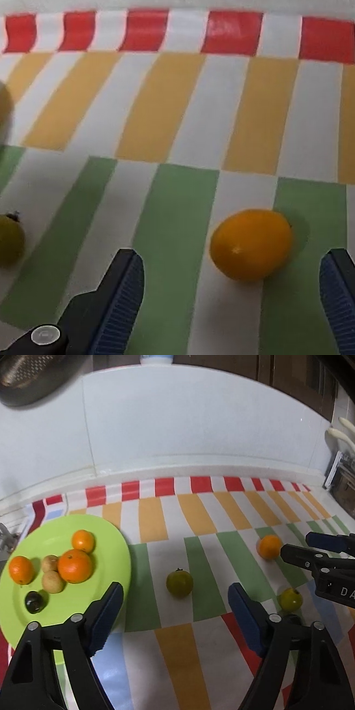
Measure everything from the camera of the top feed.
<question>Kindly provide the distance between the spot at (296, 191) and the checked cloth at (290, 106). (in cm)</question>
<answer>6.6</answer>
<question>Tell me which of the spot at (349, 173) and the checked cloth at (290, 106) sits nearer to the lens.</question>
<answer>spot at (349, 173)</answer>
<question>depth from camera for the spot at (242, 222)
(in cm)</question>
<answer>17.4</answer>
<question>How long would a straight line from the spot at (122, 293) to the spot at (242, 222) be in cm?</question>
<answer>8.5</answer>
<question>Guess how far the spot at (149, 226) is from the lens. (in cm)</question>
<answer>21.3</answer>
